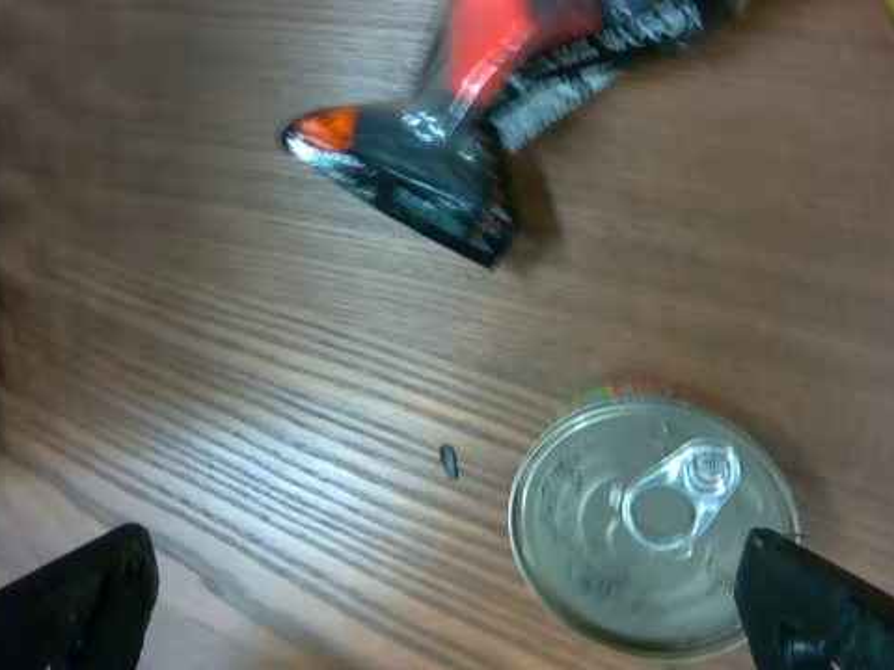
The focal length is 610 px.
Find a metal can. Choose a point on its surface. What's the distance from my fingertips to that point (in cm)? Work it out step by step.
Where the fingertips would meet: at (445, 554), depth ≈ 9.5 cm
Metal can: at (649, 484), depth ≈ 16.6 cm
Forward = object depth − fingertip depth = 16.6 − 9.5 = 7.1 cm
Right of the fingertips ≈ 5.6 cm
Down from the fingertips ≈ 0.7 cm
Distance = √(forward² + right² + down²) = √(7.1² + 5.6² + 0.7²) = 9.1 cm
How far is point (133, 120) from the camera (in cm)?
23.4
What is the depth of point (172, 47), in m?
0.22
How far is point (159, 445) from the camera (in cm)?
25.5
